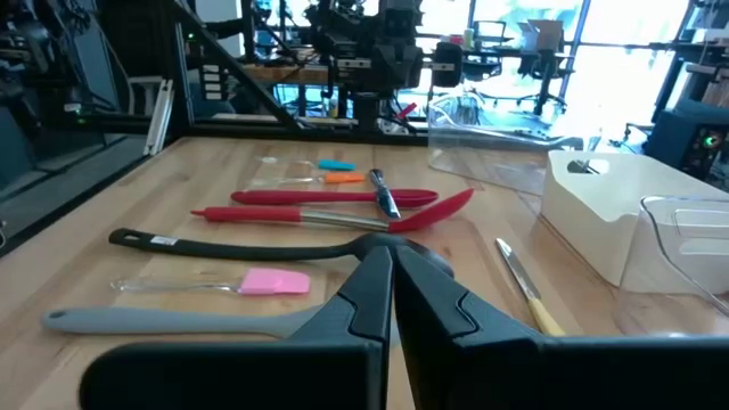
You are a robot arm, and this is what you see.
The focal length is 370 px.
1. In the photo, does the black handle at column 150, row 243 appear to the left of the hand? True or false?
true
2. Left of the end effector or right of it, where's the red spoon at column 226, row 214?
left
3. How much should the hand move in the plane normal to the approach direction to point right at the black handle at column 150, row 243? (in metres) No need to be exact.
left by 0.23 m and down by 0.11 m
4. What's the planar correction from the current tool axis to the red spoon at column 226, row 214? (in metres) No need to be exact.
left by 0.17 m and down by 0.11 m
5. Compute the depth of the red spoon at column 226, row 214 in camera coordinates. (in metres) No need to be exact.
0.43 m
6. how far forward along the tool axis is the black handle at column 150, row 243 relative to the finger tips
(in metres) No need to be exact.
0.24 m
